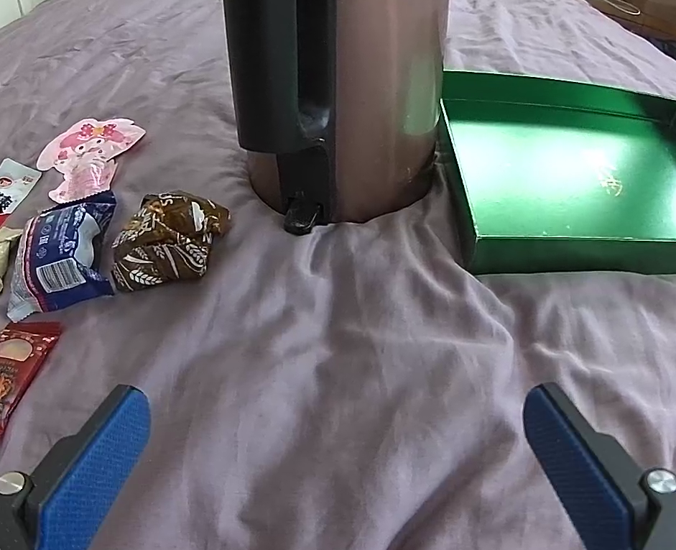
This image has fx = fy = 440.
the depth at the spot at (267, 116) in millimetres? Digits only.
182
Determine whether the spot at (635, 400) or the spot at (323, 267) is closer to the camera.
spot at (635, 400)
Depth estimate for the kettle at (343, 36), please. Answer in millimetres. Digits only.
204
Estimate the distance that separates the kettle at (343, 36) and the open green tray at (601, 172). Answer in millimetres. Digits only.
254
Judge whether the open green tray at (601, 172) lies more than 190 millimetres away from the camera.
yes
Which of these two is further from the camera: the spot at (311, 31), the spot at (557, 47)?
spot at (557, 47)
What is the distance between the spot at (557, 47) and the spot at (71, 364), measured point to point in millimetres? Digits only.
632
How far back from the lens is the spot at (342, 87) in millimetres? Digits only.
227
